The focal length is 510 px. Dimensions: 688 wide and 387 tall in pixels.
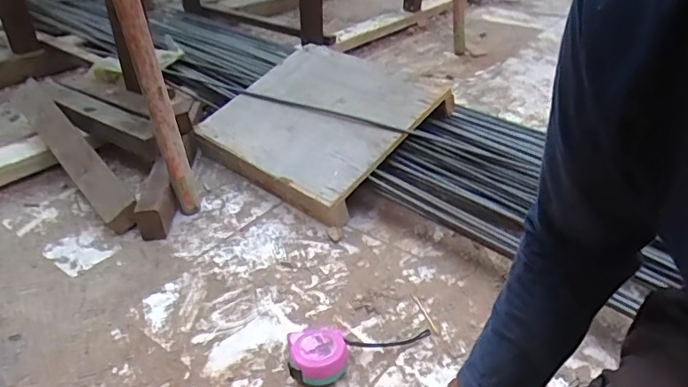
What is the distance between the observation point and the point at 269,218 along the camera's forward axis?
3.306 ft

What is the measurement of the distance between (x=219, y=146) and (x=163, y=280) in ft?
1.233

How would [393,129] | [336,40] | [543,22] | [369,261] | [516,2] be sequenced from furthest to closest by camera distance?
[516,2] > [543,22] > [336,40] > [393,129] > [369,261]

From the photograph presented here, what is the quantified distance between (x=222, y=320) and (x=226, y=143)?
46.9 centimetres

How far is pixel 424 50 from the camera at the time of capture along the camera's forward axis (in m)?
1.927

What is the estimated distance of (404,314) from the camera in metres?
0.789

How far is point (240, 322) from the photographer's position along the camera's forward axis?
778mm

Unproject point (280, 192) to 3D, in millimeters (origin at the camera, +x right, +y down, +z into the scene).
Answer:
(-128, -3, 1031)

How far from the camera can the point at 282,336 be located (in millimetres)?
750

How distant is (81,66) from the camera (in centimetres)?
169.2

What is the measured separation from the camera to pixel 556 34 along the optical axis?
2.049 metres

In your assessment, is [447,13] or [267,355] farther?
[447,13]

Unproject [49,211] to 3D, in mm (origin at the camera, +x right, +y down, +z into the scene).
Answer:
(-605, 37, 1041)

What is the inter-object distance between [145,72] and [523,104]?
3.377 ft

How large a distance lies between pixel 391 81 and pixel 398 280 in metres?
0.515

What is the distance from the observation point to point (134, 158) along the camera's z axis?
115.4 centimetres

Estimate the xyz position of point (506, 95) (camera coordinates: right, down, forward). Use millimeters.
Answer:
(495, -298, 1547)

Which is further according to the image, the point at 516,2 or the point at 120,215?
the point at 516,2

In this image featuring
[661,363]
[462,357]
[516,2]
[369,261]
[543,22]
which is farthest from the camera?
[516,2]

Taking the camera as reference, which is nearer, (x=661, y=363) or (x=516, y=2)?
(x=661, y=363)

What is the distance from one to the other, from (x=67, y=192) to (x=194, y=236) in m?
0.350

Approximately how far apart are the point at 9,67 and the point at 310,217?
1375 millimetres

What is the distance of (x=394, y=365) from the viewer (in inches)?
27.84
